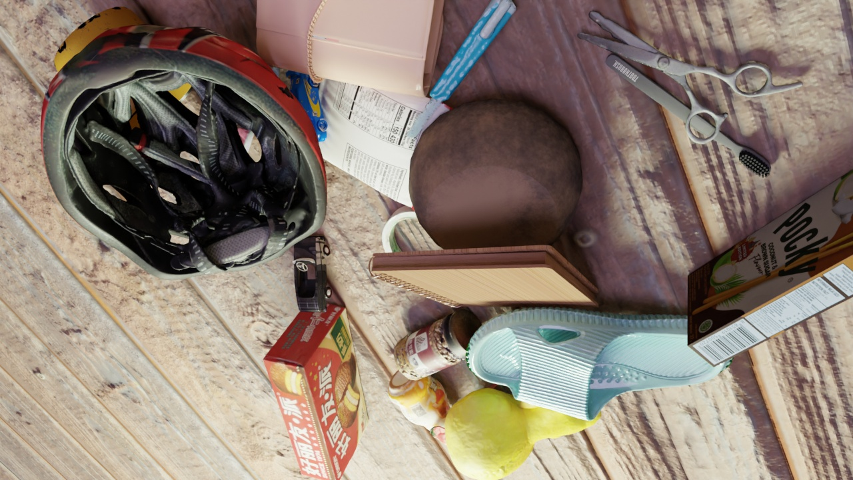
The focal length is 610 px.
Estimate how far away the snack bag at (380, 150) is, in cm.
60.2
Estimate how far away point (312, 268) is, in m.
0.72
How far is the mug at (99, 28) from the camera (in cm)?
63.8
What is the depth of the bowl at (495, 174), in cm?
56.0
